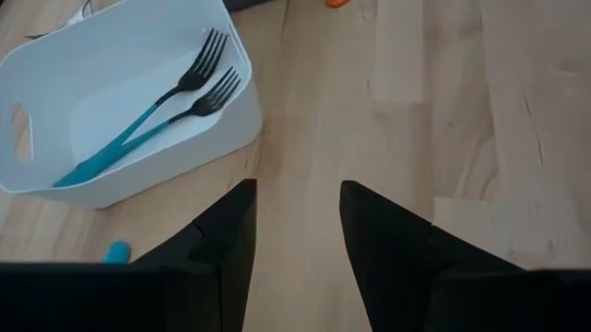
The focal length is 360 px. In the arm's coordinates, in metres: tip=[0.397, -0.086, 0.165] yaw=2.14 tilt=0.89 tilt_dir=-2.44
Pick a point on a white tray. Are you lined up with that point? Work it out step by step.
White tray: at (84, 76)
Where the gripper would land if lowered vertically: (324, 280)
Gap right in the image ≈ -0.214 m
Gap up in the image ≈ 0.183 m
Image right, in the arm's axes = (cos(yaw), sin(yaw)) = (cos(2.14), sin(2.14)) = (-0.539, 0.842)
Image up, in the arm's axes = (-sin(yaw), cos(yaw)) = (-0.842, -0.539)
Move = gap right · image right + gap up · image up = -0.214 · (-0.539, 0.842) + 0.183 · (-0.842, -0.539) = (-0.039, -0.279) m
Goal = tip + move = (0.397, -0.086) + (-0.039, -0.279) = (0.358, -0.365) m
Distance to move = √((-0.039)² + (-0.279)²) = 0.282 m
Lined up (within 0.02 m)? 0.282 ≥ 0.02, so no
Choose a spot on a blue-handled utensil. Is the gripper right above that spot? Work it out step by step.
Blue-handled utensil: at (196, 76)
Where the gripper would land if lowered vertically: (324, 280)
Gap right in the image ≈ -0.109 m
Gap up in the image ≈ 0.185 m
Image right, in the arm's axes = (cos(yaw), sin(yaw)) = (cos(2.14), sin(2.14)) = (-0.539, 0.842)
Image up, in the arm's axes = (-sin(yaw), cos(yaw)) = (-0.842, -0.539)
Move = gap right · image right + gap up · image up = -0.109 · (-0.539, 0.842) + 0.185 · (-0.842, -0.539) = (-0.097, -0.191) m
Goal = tip + move = (0.397, -0.086) + (-0.097, -0.191) = (0.300, -0.277) m
Distance to move = √((-0.097)² + (-0.191)²) = 0.214 m
Lined up (within 0.02 m)? 0.214 ≥ 0.02, so no
